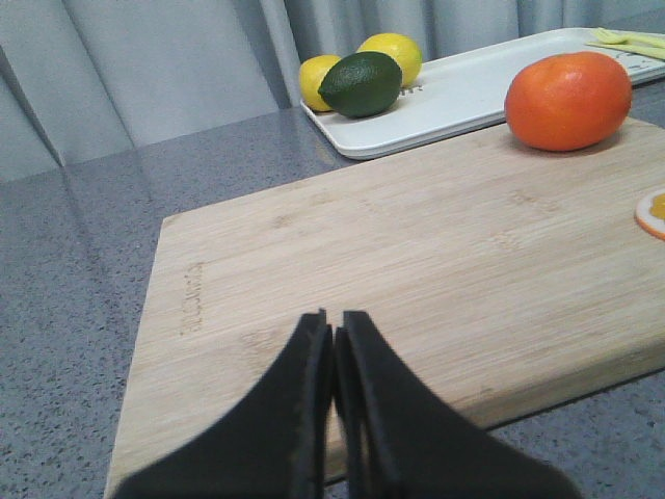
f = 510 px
Please report the distance between the lens and the glossy red-orange orange at pixel (566, 101). Use centimetres. Return JSON.
=> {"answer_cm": 30}
Which is closer: the spot at (214, 33), the spot at (477, 370)? Return JSON.
=> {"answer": "spot at (477, 370)"}
I want the depth gap: how far behind the spot at (220, 478) is the spot at (90, 153) (centimetres)? Return JSON.
=> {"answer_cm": 57}
Where along the depth axis is the spot at (597, 46), counting from the camera (centimetres)? Return JSON.
=> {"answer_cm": 60}
Work out how far the glossy red-orange orange at pixel (566, 101) is from the spot at (90, 153). Use centimetres. Return JSON.
=> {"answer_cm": 54}
What's the depth to the spot at (389, 88) (centimetres)? Return JSON.
=> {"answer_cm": 50}
Given 30 cm, is the spot at (341, 127) nearer the camera than that? Return JSON.
=> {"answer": false}
Can you measure the spot at (389, 88) to the spot at (477, 370) (centimetres)? Return JSON.
=> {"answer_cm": 38}
